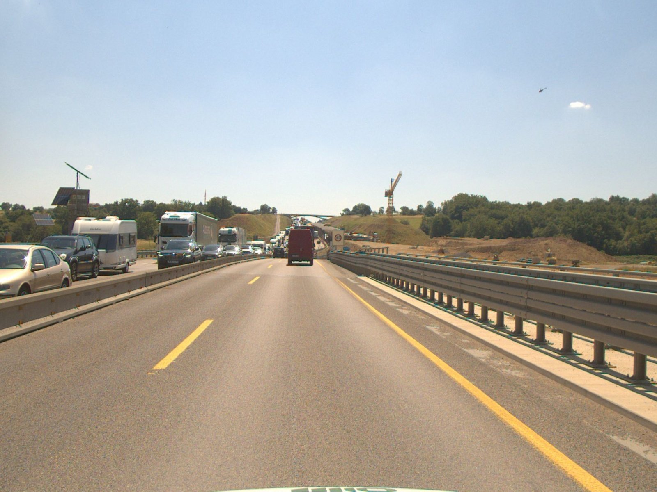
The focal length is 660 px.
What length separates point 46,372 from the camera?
7.79 metres

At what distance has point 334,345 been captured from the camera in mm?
10190

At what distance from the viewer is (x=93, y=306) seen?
47.7ft

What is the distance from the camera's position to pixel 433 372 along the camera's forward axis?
8209 millimetres

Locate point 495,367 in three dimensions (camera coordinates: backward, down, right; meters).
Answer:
(-8.60, 1.50, 2.14)

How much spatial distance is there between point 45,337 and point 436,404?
6.91m

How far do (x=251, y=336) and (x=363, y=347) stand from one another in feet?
6.70

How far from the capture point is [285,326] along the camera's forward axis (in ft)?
41.0

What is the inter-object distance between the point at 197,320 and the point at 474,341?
5.58 metres

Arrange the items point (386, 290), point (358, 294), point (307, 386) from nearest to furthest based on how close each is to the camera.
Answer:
point (307, 386) → point (358, 294) → point (386, 290)

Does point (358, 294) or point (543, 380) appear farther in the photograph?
point (358, 294)

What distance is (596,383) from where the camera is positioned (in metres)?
7.39

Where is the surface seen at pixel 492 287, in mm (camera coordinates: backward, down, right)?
(-12417, 731, 3039)

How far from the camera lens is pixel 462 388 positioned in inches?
285

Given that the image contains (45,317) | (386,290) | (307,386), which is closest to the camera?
(307,386)

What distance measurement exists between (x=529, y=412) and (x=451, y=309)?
943cm

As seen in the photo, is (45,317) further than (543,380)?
Yes

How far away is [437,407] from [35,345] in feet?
20.7

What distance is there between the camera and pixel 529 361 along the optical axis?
9006mm

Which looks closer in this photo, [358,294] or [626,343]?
[626,343]

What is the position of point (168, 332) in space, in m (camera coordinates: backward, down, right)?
(-11.24, 1.40, -2.72)

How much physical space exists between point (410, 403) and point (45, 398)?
11.8 ft

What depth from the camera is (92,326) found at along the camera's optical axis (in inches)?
477
